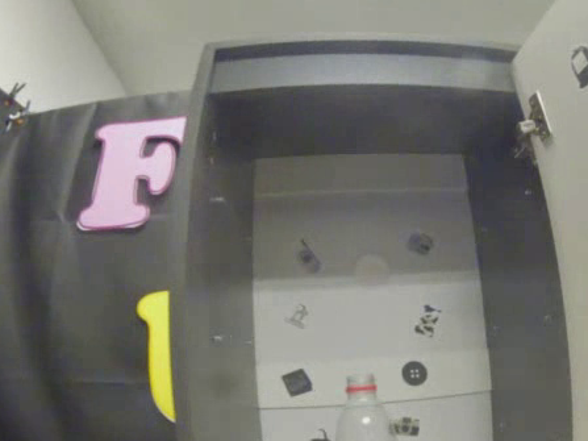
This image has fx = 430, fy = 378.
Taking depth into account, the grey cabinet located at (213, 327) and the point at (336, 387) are 10.4 inches apart.
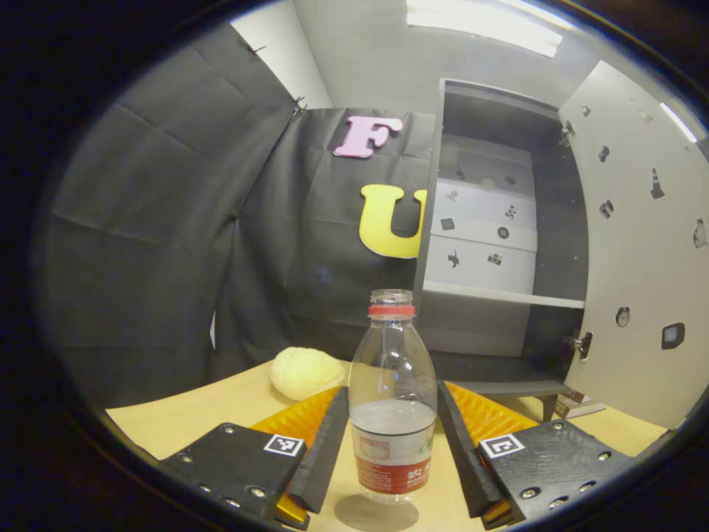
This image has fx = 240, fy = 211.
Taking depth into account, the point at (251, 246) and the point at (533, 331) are 41.7 inches apart.
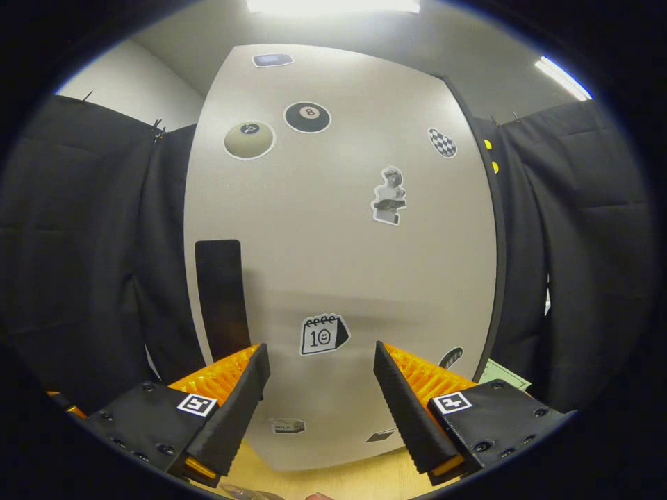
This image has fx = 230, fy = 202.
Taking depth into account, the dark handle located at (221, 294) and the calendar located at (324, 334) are 3.4 inches apart.
